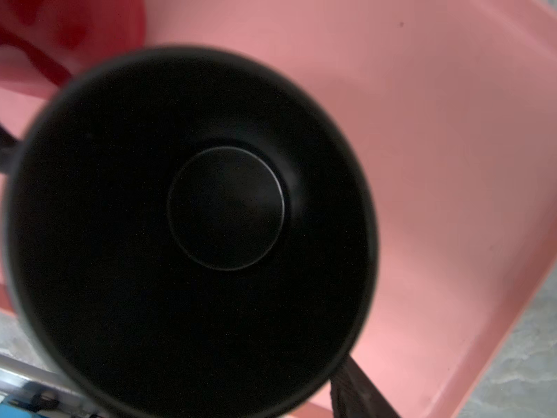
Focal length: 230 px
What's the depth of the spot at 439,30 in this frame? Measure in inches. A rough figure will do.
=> approx. 6 inches
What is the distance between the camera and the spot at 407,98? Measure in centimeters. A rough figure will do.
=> approx. 15 centimeters
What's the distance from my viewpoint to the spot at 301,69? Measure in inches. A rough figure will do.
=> approx. 6 inches
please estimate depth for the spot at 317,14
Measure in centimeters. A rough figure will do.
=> approx. 14 centimeters
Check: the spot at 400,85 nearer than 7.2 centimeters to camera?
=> no
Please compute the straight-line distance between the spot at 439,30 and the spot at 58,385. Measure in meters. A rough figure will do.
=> approx. 0.32 meters
